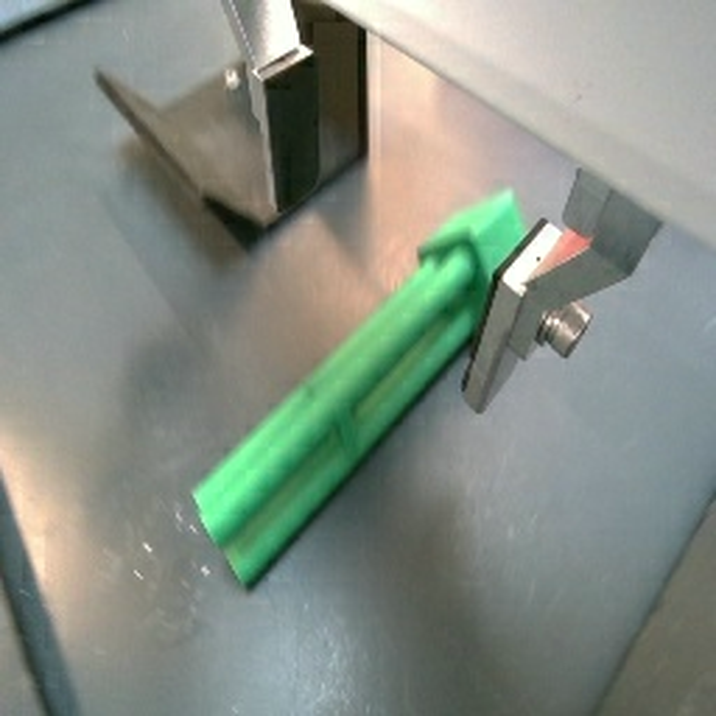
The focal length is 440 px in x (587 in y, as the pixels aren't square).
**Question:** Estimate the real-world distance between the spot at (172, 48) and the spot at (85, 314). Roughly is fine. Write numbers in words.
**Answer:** Two hundred two millimetres

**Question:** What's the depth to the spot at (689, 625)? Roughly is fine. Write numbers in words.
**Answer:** One hundred thirty millimetres

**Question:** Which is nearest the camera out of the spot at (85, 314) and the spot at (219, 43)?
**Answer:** The spot at (85, 314)

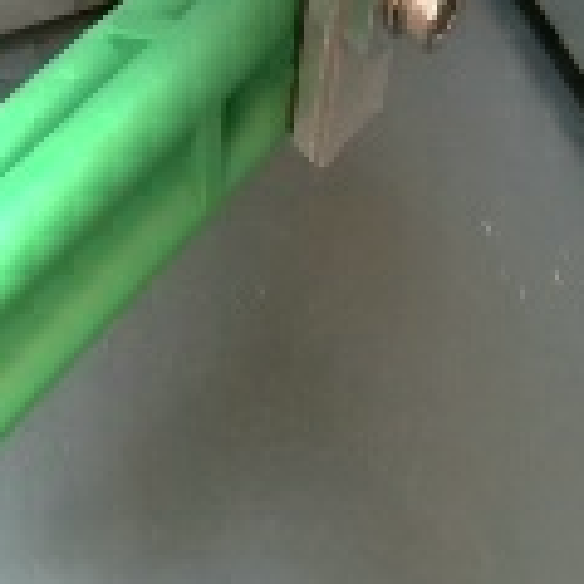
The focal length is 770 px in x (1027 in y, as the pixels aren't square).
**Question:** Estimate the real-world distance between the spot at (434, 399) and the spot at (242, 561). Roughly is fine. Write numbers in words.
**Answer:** Sixty-seven millimetres

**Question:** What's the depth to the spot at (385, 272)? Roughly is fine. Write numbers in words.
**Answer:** Two hundred forty-seven millimetres

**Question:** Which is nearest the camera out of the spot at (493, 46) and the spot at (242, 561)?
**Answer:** The spot at (242, 561)

